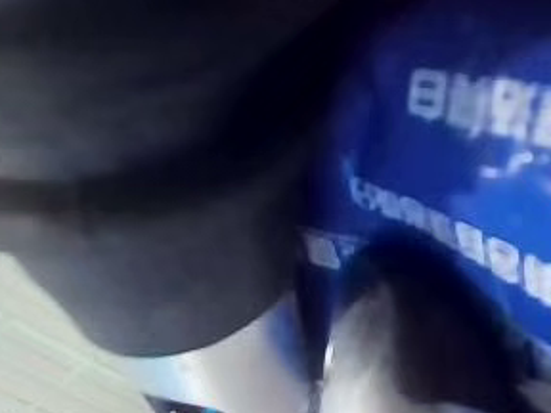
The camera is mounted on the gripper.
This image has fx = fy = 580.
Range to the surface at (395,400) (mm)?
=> 59 mm
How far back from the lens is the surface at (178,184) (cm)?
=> 6.7 cm
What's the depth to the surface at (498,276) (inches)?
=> 2.3 in
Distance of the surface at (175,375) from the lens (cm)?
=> 8.9 cm
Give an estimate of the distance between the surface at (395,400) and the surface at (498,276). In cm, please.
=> 1.7 cm
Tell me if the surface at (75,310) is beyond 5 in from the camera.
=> nope
